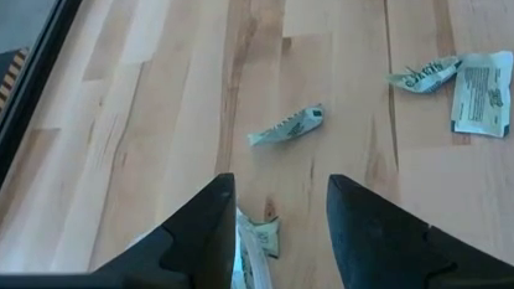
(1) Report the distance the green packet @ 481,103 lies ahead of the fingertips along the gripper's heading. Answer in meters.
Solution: About 0.144 meters
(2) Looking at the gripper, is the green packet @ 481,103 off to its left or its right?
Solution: Right
